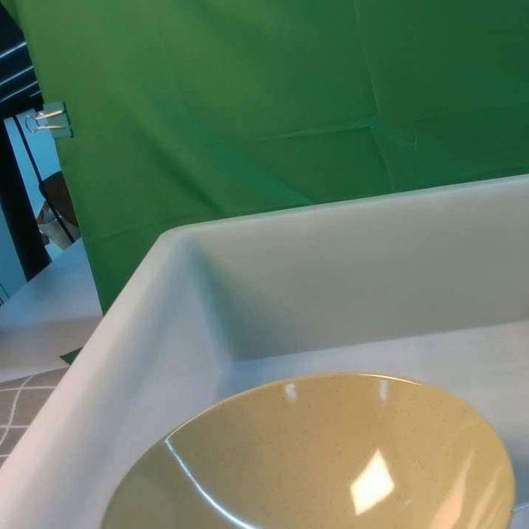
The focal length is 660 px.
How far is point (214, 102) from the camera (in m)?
0.662
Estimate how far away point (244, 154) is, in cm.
68.0
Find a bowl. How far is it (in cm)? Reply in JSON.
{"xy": [349, 449], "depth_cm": 45.0}
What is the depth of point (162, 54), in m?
0.646
